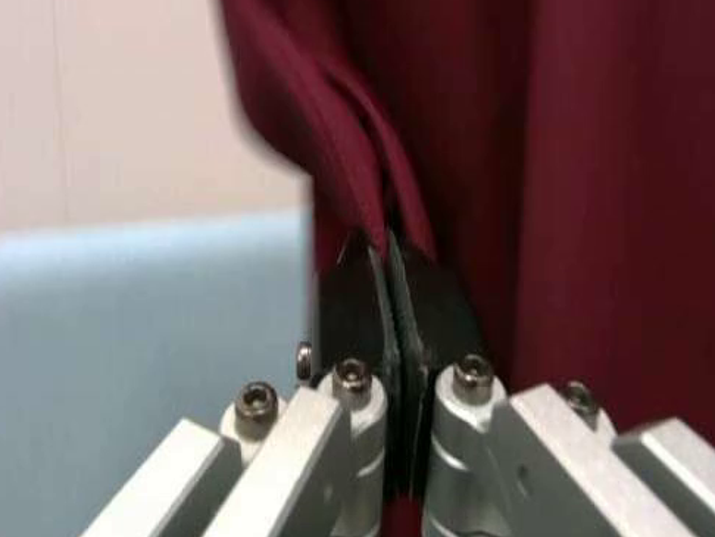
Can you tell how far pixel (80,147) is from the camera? From the viewpoint of this photo, pixel (80,147) is 56.8 cm away.
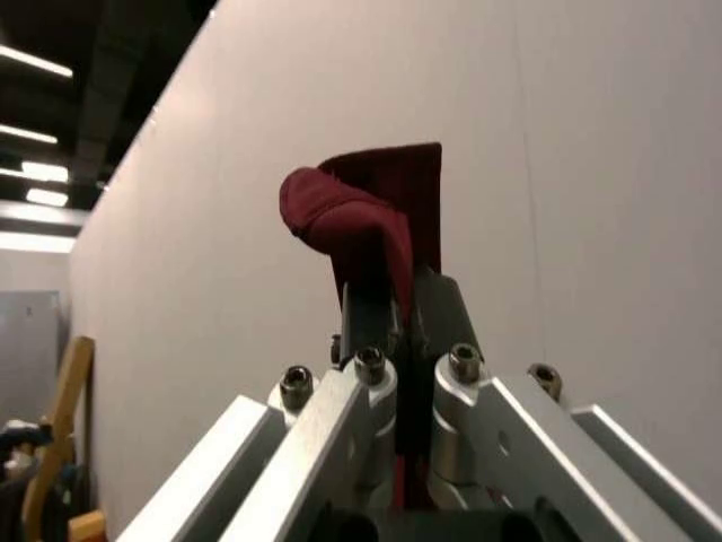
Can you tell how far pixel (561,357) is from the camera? From the viewpoint of this photo, pixel (561,357) is 53.2 cm away.
